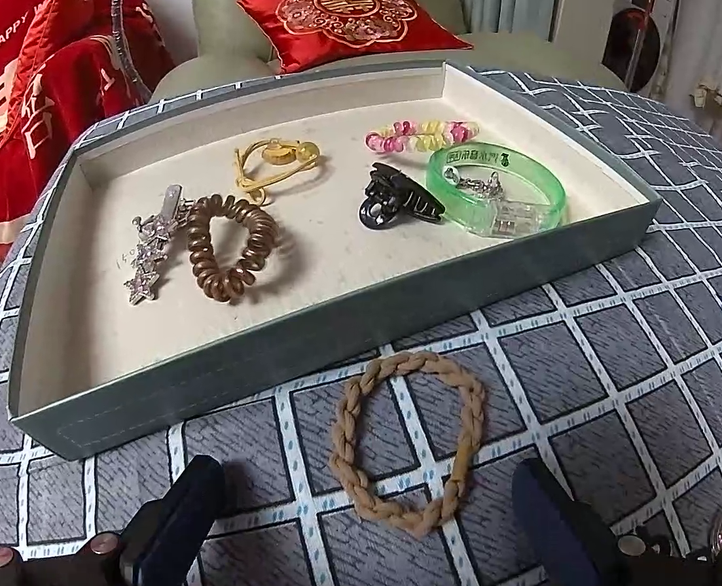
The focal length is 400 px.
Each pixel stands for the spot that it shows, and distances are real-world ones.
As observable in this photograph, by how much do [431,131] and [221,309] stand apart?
17.6cm

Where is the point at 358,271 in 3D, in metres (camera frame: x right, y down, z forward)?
(-0.001, -0.009, 0.166)

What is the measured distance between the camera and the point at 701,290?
16.8 cm

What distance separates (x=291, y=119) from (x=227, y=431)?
23.1 cm

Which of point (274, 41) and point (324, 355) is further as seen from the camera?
point (274, 41)

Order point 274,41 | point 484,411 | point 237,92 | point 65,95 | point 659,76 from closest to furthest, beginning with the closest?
1. point 484,411
2. point 237,92
3. point 65,95
4. point 274,41
5. point 659,76

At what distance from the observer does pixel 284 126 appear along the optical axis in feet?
0.88

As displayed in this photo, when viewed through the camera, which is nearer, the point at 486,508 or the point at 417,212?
the point at 486,508

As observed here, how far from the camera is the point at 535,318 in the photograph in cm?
15.3

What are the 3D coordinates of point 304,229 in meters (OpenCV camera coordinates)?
(-0.026, -0.030, 0.185)

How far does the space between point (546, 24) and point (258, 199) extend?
4.008ft

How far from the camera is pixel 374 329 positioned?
13.2 cm

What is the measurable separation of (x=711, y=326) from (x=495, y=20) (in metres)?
1.25

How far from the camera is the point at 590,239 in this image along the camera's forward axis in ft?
0.50

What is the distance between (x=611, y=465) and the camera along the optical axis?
0.11 metres

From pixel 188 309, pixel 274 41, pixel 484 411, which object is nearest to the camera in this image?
pixel 484 411

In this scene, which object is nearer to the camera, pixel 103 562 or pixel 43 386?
pixel 103 562

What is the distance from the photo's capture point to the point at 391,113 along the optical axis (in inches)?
11.08

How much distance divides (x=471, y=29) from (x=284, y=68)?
29.75 inches

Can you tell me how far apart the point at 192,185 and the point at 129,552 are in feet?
0.67

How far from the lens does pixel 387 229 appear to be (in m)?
0.18

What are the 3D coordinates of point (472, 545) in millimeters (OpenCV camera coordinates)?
(32, 71, 96)

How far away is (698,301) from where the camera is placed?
163 millimetres
